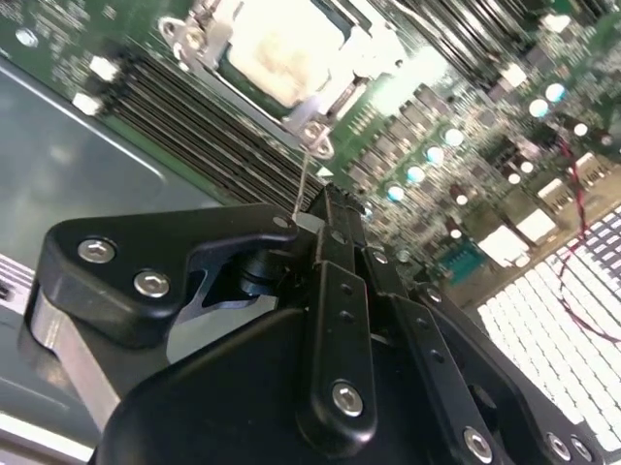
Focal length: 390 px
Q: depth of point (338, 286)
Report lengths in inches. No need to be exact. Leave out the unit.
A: 4
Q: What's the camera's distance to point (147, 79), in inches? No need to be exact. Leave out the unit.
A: 7
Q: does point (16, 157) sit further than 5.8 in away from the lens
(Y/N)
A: Y
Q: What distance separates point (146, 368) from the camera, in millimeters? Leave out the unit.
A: 66
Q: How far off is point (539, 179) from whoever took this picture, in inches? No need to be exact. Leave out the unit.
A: 8
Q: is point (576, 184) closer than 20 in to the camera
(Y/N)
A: Y
